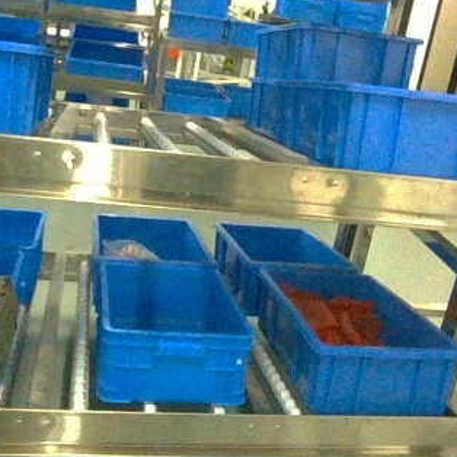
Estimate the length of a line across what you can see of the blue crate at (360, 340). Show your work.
True span ~ 46.0 cm
Edges: (266, 338), (456, 343)
Span in the image = sqrt((456 - 266)**2 + (343 - 338)**2) = 190 px
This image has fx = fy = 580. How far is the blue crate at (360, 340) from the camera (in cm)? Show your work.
Depth = focal length * true span / span in the image = 580 * 46.0 / 190 = 140.4 cm
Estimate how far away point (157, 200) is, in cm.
101.3
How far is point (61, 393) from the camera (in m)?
1.277
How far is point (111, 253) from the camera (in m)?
1.772
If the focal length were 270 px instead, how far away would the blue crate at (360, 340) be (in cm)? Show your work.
Depth = focal length * true span / span in the image = 270 * 46.0 / 190 = 65.4 cm
